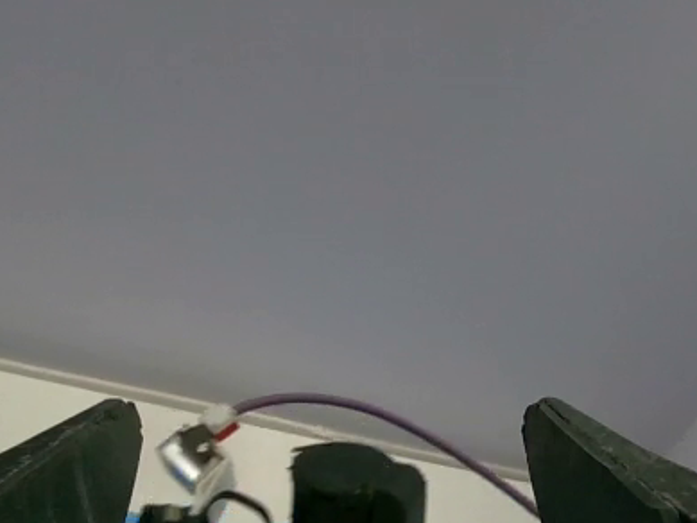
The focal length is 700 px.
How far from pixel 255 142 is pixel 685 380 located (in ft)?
2.285

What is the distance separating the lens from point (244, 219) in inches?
28.60

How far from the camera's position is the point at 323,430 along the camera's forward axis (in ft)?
2.828

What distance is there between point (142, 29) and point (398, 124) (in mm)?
253

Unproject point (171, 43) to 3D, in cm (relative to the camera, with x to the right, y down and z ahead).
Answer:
(-15.5, -18.9, 63.5)

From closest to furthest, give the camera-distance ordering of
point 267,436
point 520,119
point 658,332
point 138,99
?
point 138,99 → point 520,119 → point 267,436 → point 658,332

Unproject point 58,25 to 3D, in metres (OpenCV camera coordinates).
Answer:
(-0.242, -0.196, 0.609)

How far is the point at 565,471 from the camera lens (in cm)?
12.1

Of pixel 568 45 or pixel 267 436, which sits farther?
pixel 267 436

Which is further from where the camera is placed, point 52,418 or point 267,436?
point 267,436

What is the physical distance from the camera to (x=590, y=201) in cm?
80.6

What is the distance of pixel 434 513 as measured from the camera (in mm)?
797

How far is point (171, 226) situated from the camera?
0.714 m

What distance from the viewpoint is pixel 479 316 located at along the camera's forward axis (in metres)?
0.847

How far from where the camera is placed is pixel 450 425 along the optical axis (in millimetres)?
917

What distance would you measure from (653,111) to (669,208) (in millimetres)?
129

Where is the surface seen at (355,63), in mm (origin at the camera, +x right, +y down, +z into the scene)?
(7, -184, 679)

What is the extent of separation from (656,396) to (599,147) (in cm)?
40.8

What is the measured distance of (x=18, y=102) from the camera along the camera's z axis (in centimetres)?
63.0

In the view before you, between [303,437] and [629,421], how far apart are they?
0.491 meters

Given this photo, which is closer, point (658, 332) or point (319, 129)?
point (319, 129)

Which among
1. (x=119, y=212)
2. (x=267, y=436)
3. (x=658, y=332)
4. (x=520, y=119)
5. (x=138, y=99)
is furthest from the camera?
(x=658, y=332)

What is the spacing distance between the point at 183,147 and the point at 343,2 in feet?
0.648
